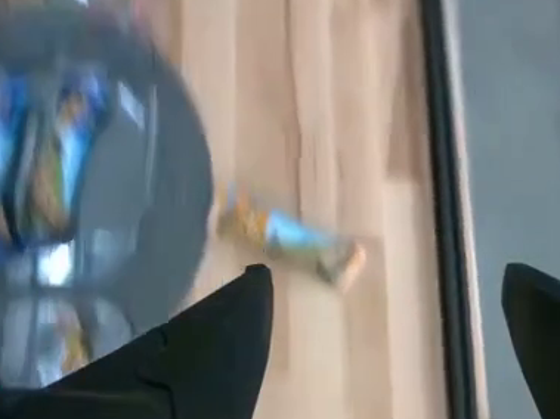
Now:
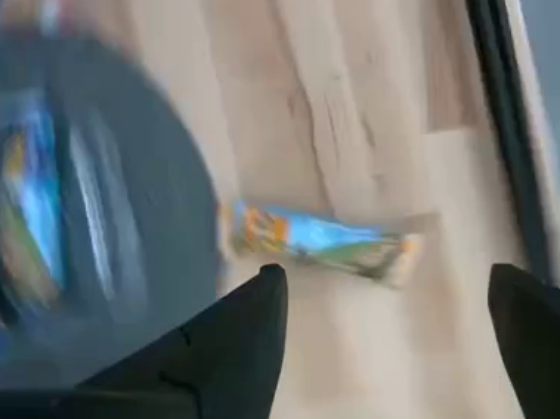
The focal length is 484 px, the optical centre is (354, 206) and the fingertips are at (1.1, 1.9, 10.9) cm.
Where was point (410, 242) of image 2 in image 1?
[358, 256]
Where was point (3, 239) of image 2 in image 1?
[39, 172]
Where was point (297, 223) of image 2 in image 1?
[275, 218]
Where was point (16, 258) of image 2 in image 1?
[44, 189]
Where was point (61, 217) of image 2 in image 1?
[82, 167]
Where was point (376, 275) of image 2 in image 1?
[328, 277]
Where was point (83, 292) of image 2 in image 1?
[82, 234]
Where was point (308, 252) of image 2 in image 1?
[280, 247]
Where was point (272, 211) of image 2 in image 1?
[257, 202]
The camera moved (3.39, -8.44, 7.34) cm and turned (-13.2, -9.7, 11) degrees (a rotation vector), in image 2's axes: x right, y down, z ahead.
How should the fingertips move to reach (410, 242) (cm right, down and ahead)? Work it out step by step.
Same point in image 1: (358, 256)
Lens distortion: small
Without the rotation = (358, 256) rotated by (13.2, 9.7, -11) degrees = (440, 135)
Shift in y = 135 - 242 = -107 px
Pixels from centre = 135 - 206 = -71 px
Depth = (focal length * move down - pixels from centre * move ahead) / shift = (484 * (-8.44) - (-71) * 7.34) / (-107) = (-4084.96 - (-521.14)) / (-107) = -3563.82 / (-107) = 33.3 cm
Right of the camera = (x - centre x) * depth / focal length = (410 - 354) * 33.3 / 484 = 3.9 cm
Down from the camera = (y - centre y) * depth / focal length = (242 - 206) * 33.3 / 484 = 2.5 cm
From the fingertips = (right, down, depth) - fingertips = (3.9, 2.5, 33.3) - (1.1, 1.9, 10.9) = (2.8, 0.6, 22.4) cm
Would closing now pinch that exact spot? no
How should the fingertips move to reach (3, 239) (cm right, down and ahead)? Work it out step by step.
Same point in image 1: (39, 172)
Lens distortion: small
Without the rotation = (39, 172) rotated by (13.2, 9.7, -11) degrees = (127, 116)
Shift in x = 127 - 3 = 124 px
Pixels from centre = 127 - 354 = -227 px
Depth = (focal length * move right - pixels from centre * move ahead) / shift = (484 * 3.39 - (-227) * 7.34) / 124 = (1640.76 - (-1666.18)) / 124 = 3306.94 / 124 = 26.7 cm
Right of the camera ≈ -19.6 cm
Down from the camera ≈ 1.9 cm
From the fingertips = (right, down, depth) - fingertips = (-19.6, 1.9, 26.7) - (1.1, 1.9, 10.9) = (-20.7, 0.0, 15.8) cm
Would closing now pinch that exact spot? no
